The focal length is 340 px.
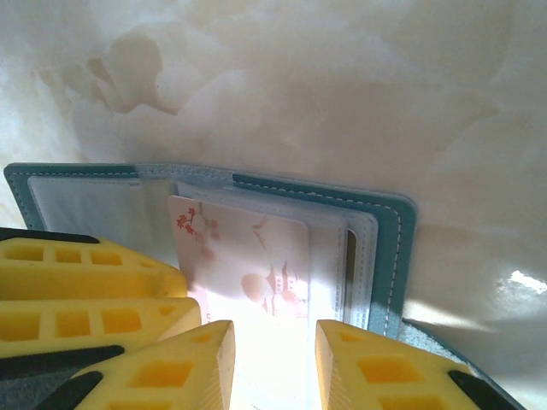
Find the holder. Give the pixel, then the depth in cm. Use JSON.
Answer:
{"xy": [395, 239], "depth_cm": 9.3}

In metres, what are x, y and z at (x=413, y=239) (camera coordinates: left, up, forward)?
(-0.038, -0.008, 0.092)

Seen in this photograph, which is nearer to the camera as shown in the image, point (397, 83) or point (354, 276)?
point (397, 83)

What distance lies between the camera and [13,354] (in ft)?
0.232

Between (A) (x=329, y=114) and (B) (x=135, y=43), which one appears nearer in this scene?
(A) (x=329, y=114)

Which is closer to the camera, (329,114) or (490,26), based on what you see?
(490,26)

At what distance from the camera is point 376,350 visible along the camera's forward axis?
71 millimetres

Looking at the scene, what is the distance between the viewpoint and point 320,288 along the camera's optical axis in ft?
0.350

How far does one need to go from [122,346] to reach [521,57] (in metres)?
0.110

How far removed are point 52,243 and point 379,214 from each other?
10.8 centimetres

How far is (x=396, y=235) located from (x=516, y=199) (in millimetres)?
29

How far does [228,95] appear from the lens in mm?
104

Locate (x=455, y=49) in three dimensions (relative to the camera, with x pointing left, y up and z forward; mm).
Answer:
(-39, 34, 71)

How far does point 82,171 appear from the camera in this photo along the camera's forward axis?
0.139m

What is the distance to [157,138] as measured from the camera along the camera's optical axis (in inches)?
4.97

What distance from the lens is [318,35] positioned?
84 millimetres

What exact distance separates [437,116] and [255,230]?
60mm

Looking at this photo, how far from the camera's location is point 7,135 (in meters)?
0.184
